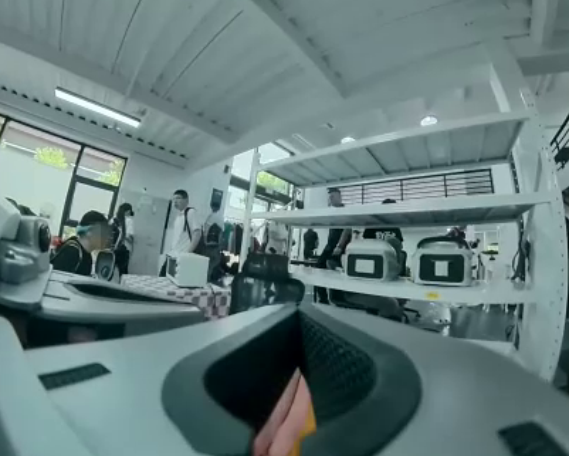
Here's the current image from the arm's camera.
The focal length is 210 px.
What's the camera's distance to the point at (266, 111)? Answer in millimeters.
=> About 2627 millimeters
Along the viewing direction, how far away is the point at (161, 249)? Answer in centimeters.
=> About 375.0 centimeters
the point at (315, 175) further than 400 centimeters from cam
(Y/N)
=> N
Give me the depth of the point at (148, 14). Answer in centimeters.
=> About 120.4 centimeters
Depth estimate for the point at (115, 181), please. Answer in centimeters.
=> About 353.7 centimeters
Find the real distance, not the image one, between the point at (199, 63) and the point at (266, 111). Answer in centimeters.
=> About 106.7 centimeters
